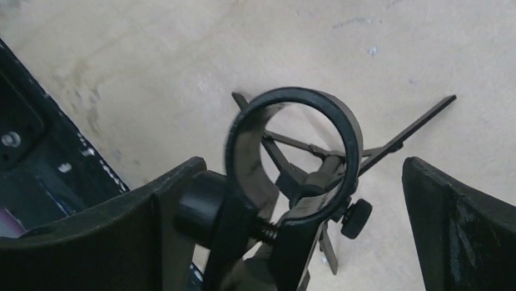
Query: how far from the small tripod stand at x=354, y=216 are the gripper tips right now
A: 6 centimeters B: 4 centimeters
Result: A: 6 centimeters
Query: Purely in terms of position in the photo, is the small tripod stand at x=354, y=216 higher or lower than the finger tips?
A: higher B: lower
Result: B: lower
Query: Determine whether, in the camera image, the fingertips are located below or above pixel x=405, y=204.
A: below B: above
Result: B: above
